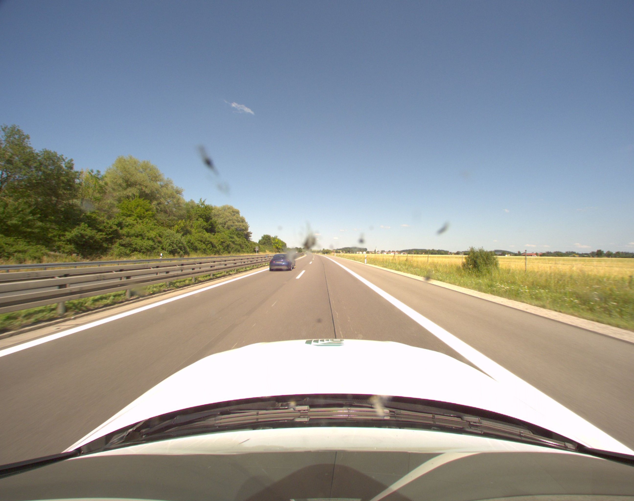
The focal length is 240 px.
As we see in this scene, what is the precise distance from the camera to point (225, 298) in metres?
8.00

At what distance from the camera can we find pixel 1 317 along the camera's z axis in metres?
5.01

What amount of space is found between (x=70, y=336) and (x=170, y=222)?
47.7 metres

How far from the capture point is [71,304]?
19.7 ft

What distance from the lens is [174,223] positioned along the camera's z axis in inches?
1813

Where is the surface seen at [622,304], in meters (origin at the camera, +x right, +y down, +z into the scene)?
(8.31, 1.52, 6.55)

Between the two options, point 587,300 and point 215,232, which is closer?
point 587,300

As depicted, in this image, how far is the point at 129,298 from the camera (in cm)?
778

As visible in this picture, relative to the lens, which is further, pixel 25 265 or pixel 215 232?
pixel 215 232

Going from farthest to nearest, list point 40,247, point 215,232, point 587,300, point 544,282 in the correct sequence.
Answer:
point 215,232, point 40,247, point 544,282, point 587,300

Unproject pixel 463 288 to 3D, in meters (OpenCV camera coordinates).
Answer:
(5.72, 1.57, 9.52)

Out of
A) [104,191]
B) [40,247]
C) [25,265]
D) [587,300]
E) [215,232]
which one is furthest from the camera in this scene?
[215,232]

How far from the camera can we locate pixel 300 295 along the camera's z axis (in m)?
8.32

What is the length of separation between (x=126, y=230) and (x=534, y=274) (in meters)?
42.5

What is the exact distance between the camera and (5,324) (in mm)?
4724

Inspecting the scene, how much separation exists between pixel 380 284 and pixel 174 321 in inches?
319

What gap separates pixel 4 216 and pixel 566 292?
3531 centimetres

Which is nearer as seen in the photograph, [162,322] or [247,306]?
[162,322]

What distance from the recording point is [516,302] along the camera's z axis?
6896 mm

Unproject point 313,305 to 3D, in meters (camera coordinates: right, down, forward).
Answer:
(-0.23, 1.58, 6.72)

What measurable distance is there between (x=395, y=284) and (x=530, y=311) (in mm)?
5119

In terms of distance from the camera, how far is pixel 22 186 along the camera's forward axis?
77.3 feet

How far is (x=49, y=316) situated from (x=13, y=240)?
920 inches
